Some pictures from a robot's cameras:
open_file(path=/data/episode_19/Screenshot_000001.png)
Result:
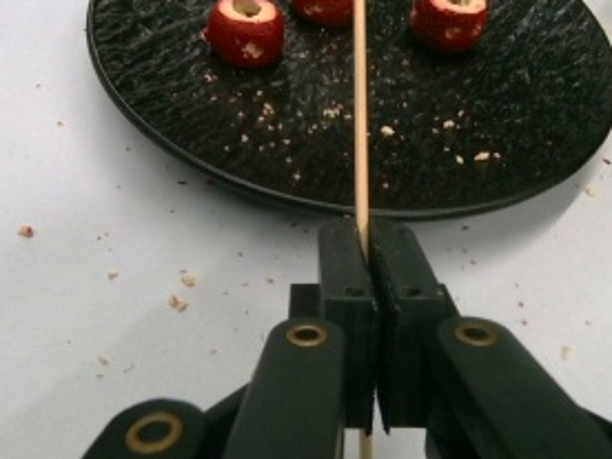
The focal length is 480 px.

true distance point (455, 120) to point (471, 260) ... 55 mm
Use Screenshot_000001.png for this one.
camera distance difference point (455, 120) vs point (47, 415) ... 58 mm
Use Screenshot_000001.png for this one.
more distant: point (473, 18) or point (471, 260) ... Point (473, 18)
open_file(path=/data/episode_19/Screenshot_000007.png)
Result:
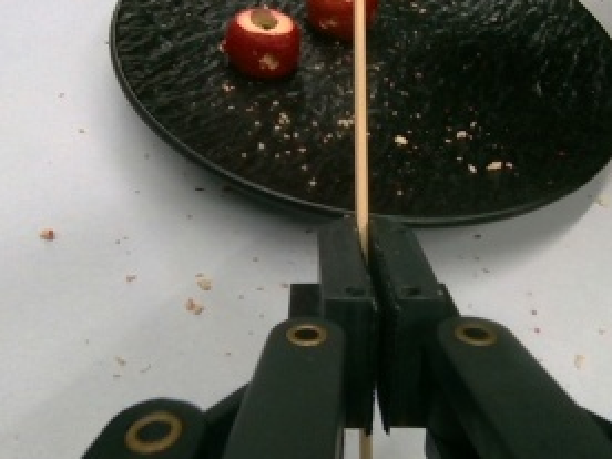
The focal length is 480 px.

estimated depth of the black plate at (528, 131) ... 181 mm
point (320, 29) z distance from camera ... 211 mm
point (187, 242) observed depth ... 156 mm
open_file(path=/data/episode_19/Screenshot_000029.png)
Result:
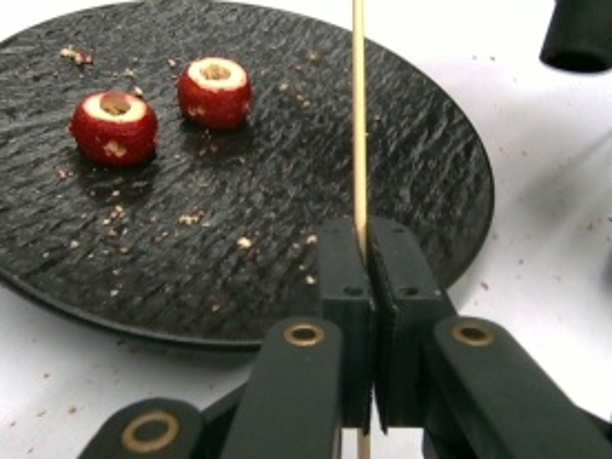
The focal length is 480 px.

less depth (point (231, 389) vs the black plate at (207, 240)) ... Point (231, 389)
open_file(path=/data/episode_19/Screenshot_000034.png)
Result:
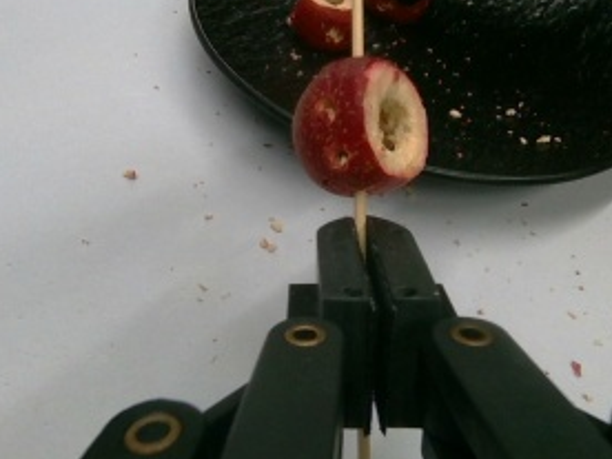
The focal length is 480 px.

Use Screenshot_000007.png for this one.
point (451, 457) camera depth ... 68 mm
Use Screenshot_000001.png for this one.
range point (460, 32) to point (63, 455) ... 197 mm
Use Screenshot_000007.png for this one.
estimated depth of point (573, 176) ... 157 mm
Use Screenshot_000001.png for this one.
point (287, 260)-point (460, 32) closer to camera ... Point (287, 260)
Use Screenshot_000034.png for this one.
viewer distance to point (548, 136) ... 180 mm
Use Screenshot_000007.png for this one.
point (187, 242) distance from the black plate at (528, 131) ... 132 mm
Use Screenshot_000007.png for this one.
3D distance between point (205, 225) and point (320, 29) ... 108 mm
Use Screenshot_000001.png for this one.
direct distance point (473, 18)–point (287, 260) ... 125 mm
